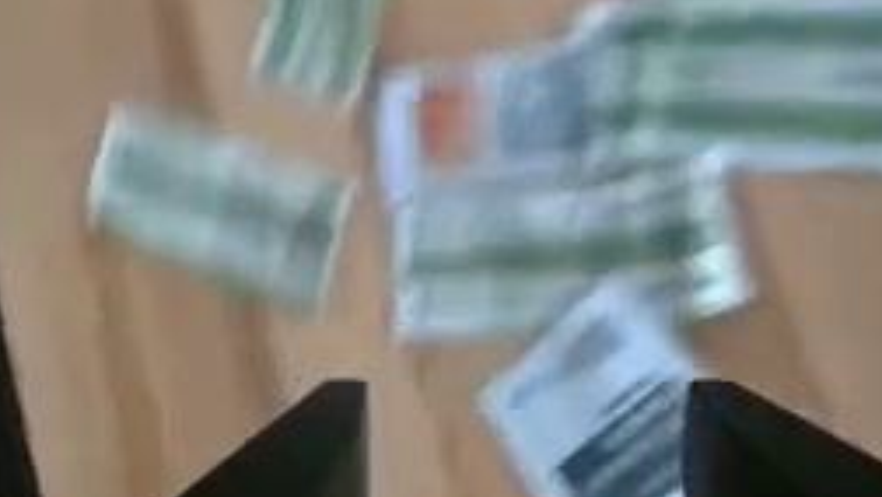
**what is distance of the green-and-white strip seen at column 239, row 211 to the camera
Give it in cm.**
approximately 30.3 cm

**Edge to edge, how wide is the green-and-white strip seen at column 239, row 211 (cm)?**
approximately 3.7 cm

